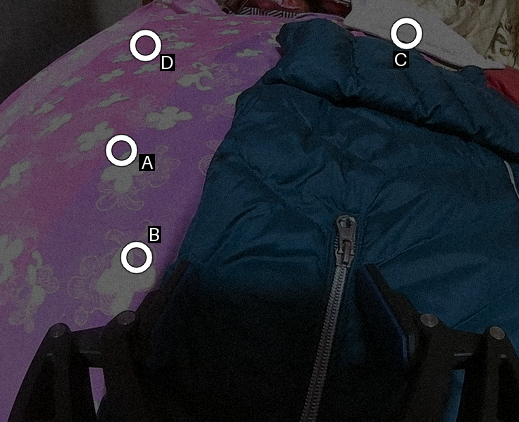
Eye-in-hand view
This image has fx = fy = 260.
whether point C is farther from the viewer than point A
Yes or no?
Yes.
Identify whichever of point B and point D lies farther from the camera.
point D
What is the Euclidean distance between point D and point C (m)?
0.553
